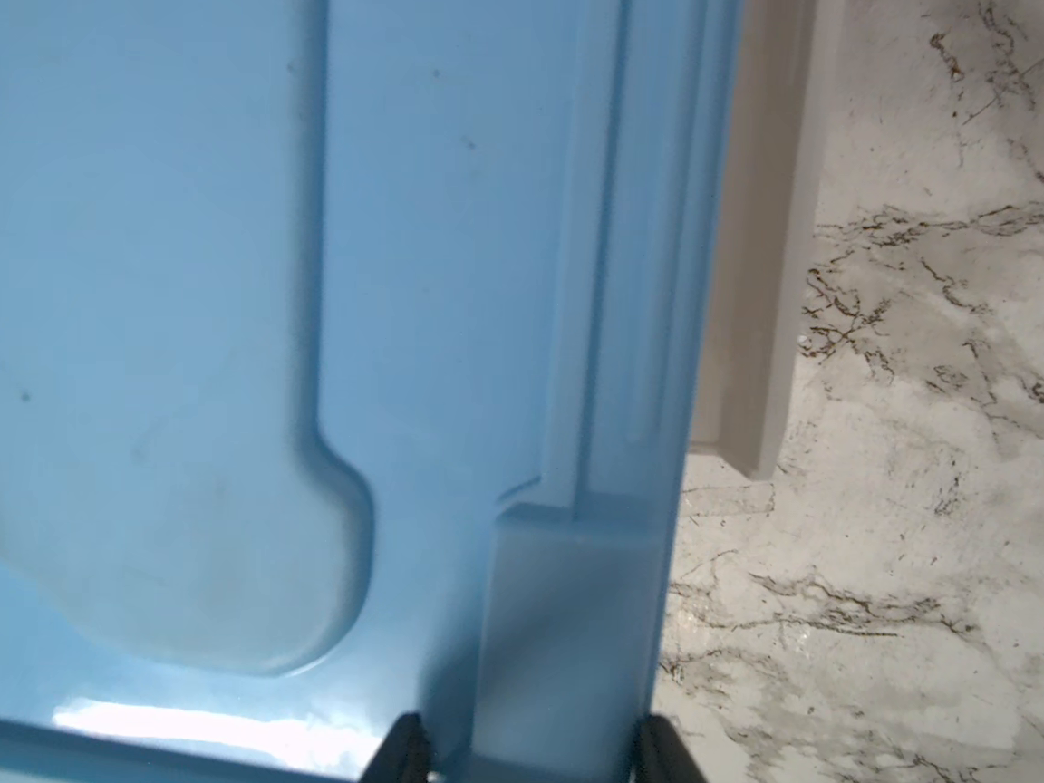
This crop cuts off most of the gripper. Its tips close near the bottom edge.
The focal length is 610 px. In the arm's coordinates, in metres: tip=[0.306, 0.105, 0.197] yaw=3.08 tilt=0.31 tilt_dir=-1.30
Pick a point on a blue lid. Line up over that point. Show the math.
Blue lid: at (188, 439)
Spot straight below the gripper: (527, 751)
Offset right in the picture ≈ -0.054 m
Offset up in the picture ≈ 0.044 m
Picture right, in the arm's axes = (cos(yaw), sin(yaw)) = (cos(3.08), sin(3.08)) = (-0.998, 0.062)
Picture up, in the arm's axes = (-sin(yaw), cos(yaw)) = (-0.062, -0.998)
Move = offset right · picture right + offset up · picture up = -0.054 · (-0.998, 0.062) + 0.044 · (-0.062, -0.998) = (0.051, -0.047) m
Target = tip + move = (0.306, 0.105) + (0.051, -0.047) = (0.357, 0.058) m
Distance to move = √(0.051² + (-0.047)²) = 0.069 m
Lined up before moving (within 0.02 m)? 0.069 ≥ 0.02, so no
